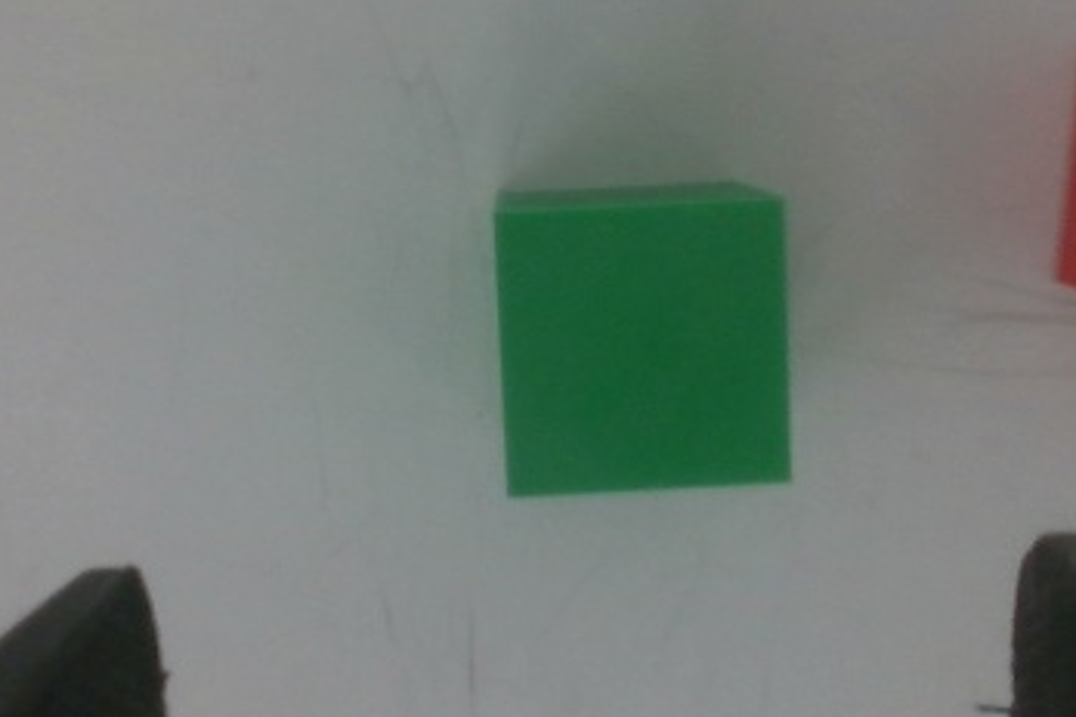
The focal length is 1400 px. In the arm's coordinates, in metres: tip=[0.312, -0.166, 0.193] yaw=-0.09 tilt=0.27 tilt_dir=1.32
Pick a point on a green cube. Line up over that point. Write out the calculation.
Green cube: pixel (638, 267)
Where the gripper would land: (564, 399)
Gap right in the image ≈ 0.013 m
Gap up in the image ≈ 0.022 m
Image right, in the arm's axes = (cos(yaw), sin(yaw)) = (cos(-0.09), sin(-0.09)) = (0.996, -0.090)
Image up, in the arm's axes = (-sin(yaw), cos(yaw)) = (0.090, 0.996)
Move = gap right · image right + gap up · image up = 0.013 · (0.996, -0.090) + 0.022 · (0.090, 0.996) = (0.015, 0.021) m
Target = tip + move = (0.312, -0.166) + (0.015, 0.021) = (0.327, -0.145) m
Length of the move = √(0.015² + 0.021²) = 0.026 m
Lined up to begin with (within 0.02 m)? 0.026 ≥ 0.02, so no
